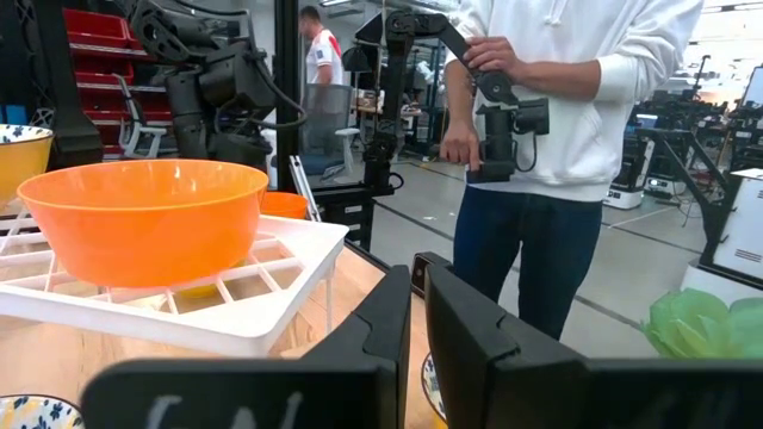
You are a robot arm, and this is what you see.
Input: To centre the top patterned bowl @ <32, 150> in the frame, would a left or right pan of the camera help?
Output: left
Input: If a curtain were drawn across the photo starting from the left edge, would the top patterned bowl @ <32, 150> be hidden before the centre is?
Output: yes
